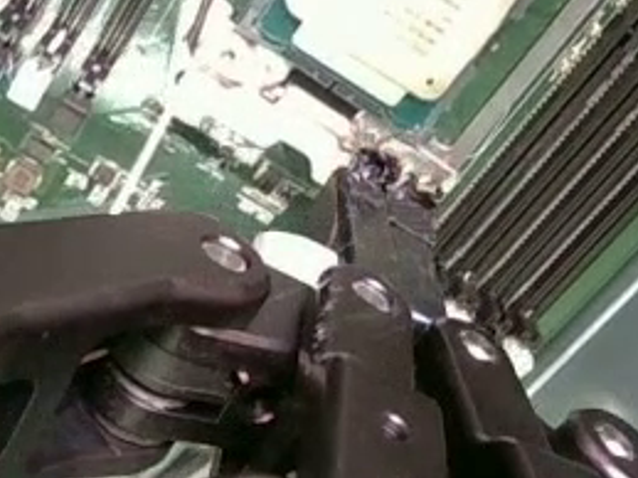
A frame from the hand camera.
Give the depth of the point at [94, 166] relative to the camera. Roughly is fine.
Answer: ~0.24 m
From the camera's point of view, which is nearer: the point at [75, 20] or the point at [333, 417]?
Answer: the point at [333, 417]
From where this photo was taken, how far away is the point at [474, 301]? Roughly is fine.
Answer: ~0.25 m
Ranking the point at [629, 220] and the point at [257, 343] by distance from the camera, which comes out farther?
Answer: the point at [629, 220]
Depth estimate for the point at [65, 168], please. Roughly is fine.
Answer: ~0.24 m
